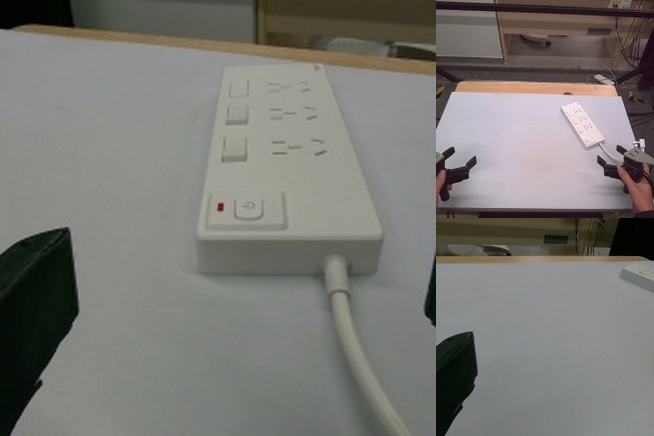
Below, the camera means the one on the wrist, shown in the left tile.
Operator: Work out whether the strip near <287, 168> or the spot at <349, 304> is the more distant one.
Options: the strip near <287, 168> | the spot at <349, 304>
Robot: the strip near <287, 168>
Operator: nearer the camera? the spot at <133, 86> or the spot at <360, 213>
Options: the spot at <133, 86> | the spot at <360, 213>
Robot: the spot at <360, 213>
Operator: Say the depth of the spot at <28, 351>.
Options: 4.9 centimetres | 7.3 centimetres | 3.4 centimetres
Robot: 7.3 centimetres
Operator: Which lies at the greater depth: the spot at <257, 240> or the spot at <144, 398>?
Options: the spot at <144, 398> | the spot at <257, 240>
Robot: the spot at <257, 240>
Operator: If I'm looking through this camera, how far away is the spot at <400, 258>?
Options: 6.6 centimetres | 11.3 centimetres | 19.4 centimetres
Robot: 19.4 centimetres
